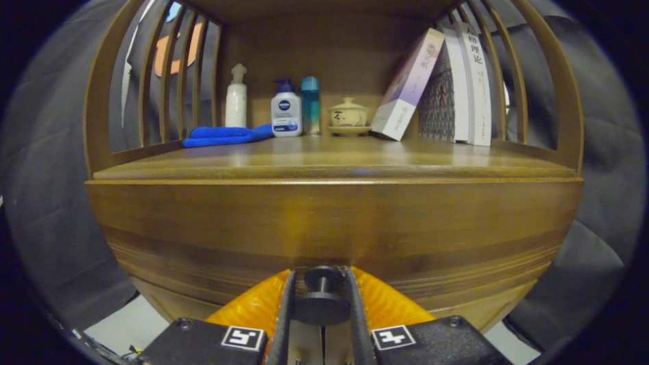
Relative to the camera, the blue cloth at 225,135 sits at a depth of 13.1 inches.
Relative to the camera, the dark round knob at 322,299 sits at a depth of 3.9 inches.
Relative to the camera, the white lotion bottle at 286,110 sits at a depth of 16.3 inches.
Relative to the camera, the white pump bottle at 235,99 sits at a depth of 15.7 inches.
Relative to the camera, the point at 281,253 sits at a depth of 5.2 inches.
